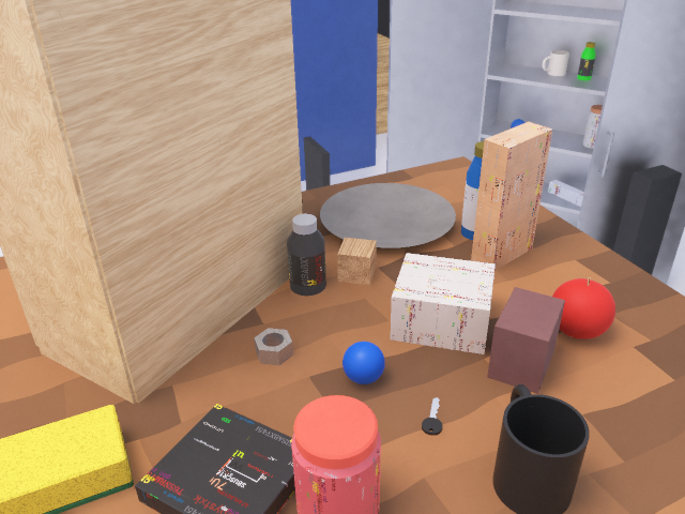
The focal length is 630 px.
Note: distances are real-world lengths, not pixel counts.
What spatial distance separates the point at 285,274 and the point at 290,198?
0.105m

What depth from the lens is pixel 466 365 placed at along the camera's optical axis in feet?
2.289

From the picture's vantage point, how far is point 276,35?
26.97 inches

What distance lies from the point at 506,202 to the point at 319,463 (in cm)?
46.0

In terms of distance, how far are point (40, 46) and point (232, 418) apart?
14.24 inches

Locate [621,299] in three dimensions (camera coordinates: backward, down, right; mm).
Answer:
(-796, 53, 353)

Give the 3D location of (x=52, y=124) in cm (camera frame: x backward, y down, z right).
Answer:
(-49.7, -10.4, -22.9)

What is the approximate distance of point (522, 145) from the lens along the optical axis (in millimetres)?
772

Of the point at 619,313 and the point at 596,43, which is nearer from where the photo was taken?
the point at 619,313

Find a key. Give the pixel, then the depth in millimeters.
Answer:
[432, 420], 627 millimeters

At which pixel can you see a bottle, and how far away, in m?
(306,256), 0.781 m

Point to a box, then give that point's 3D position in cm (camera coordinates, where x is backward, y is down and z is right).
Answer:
(442,303), at (-69.0, 5.1, 11.0)

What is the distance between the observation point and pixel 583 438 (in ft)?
1.698

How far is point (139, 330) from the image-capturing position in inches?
24.76

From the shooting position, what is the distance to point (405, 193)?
1030 mm

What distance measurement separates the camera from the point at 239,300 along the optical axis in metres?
0.761

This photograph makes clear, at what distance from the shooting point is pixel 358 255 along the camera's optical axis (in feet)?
2.666

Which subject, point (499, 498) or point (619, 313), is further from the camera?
point (619, 313)

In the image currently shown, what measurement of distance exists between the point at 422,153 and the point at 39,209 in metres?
1.946

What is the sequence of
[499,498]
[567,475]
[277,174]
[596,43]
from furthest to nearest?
1. [596,43]
2. [277,174]
3. [499,498]
4. [567,475]

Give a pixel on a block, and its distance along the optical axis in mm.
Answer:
(356, 260), 815 mm
